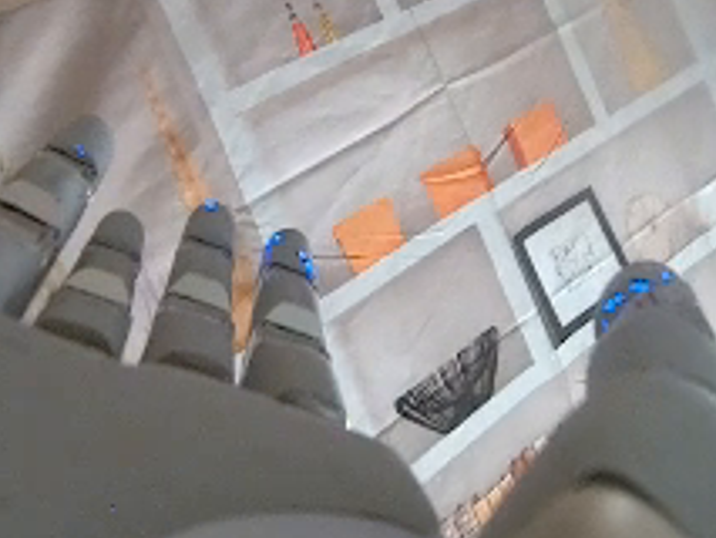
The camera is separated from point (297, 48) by 57.0 cm.
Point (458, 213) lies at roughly 63.3 cm from the camera.
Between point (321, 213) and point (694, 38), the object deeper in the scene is point (694, 38).
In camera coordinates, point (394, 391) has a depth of 59.5 cm.
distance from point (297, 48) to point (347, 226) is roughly 13.4 cm
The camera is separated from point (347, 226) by 58.2 cm.
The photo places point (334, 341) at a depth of 57.3 cm.
